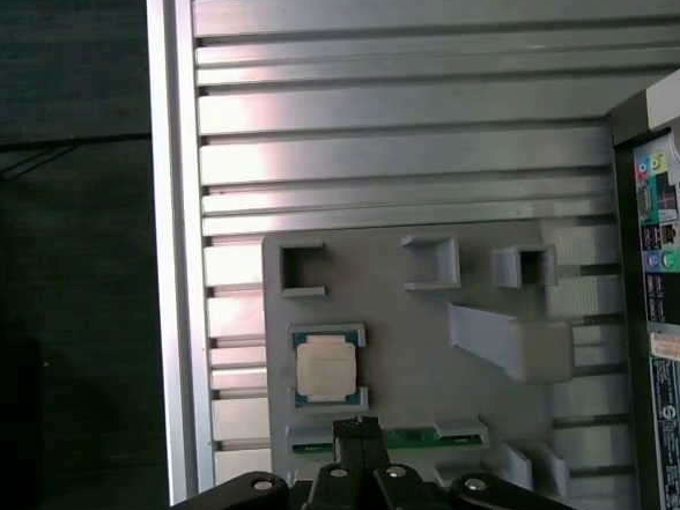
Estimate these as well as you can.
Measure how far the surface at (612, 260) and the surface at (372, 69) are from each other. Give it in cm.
about 24 centimeters
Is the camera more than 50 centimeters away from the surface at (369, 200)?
no
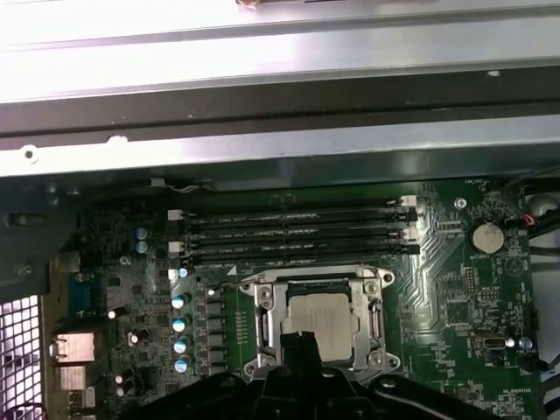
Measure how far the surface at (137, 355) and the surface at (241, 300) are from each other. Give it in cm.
about 8 centimeters
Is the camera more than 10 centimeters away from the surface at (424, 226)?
yes
